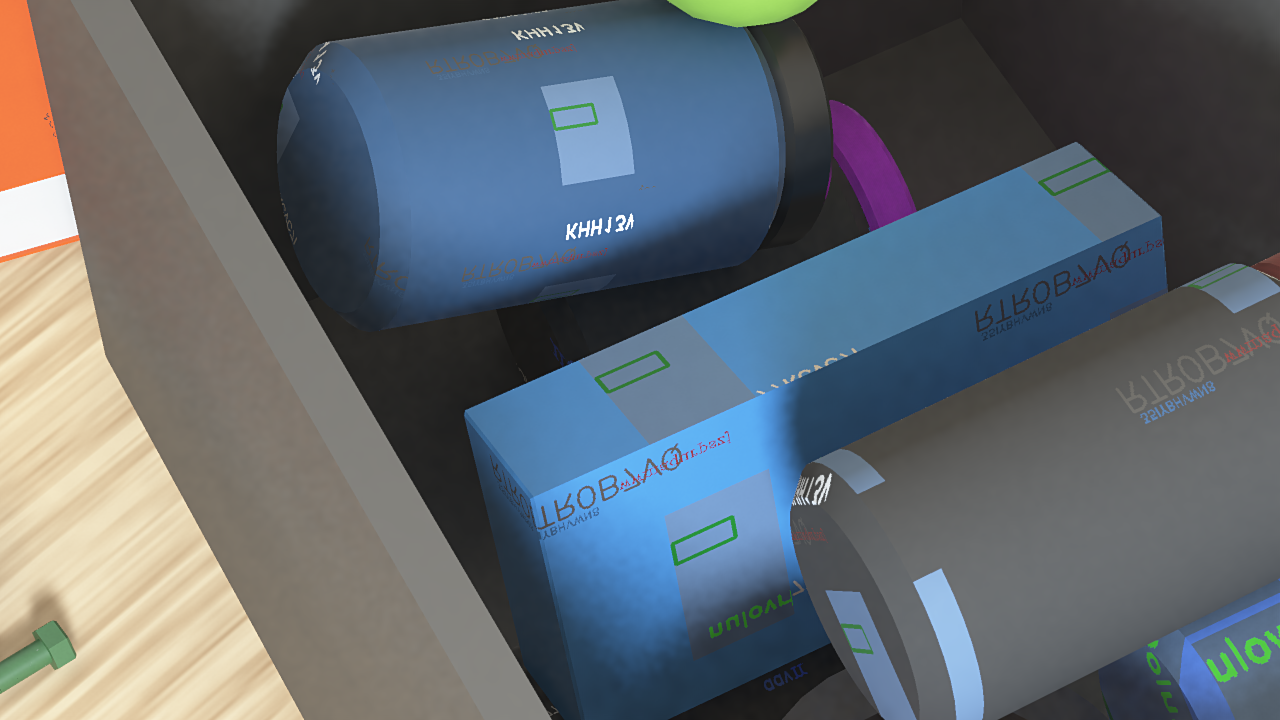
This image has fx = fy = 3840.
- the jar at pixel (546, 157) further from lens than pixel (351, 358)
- nope
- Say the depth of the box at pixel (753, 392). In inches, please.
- around 36.8 inches
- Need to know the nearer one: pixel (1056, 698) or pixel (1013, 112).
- pixel (1056, 698)
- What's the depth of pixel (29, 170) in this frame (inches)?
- around 44.7 inches
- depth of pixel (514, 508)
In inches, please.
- around 36.9 inches
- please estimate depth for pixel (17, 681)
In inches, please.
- around 42.4 inches
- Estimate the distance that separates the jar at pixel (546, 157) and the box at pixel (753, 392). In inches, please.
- around 3.7 inches
